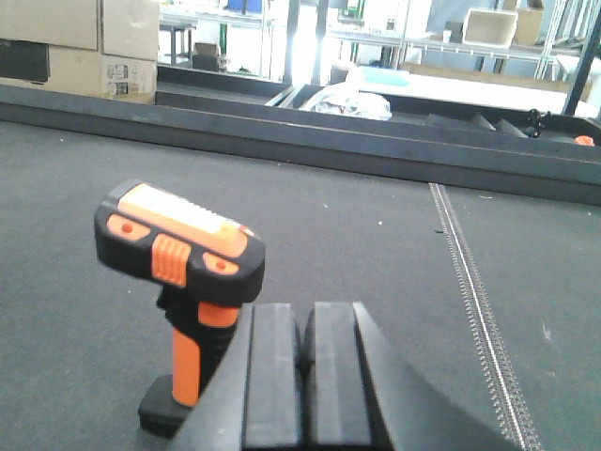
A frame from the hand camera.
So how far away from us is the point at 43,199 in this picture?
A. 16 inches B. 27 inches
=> B
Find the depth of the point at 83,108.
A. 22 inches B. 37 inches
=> B
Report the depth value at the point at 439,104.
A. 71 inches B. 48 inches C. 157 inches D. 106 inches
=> A
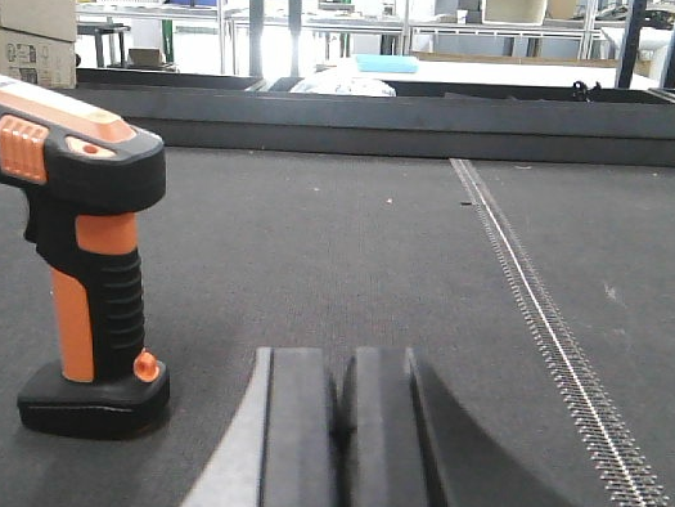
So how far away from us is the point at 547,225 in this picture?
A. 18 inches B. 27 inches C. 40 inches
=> B
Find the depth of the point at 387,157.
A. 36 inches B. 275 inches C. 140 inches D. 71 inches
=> A
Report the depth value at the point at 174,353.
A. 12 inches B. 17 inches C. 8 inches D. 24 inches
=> B
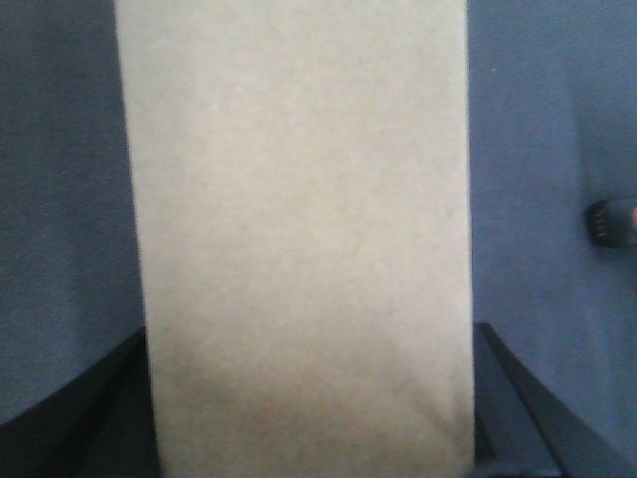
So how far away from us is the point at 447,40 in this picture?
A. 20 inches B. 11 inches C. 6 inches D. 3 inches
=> D
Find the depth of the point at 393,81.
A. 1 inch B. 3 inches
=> B
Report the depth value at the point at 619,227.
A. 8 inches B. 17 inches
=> B
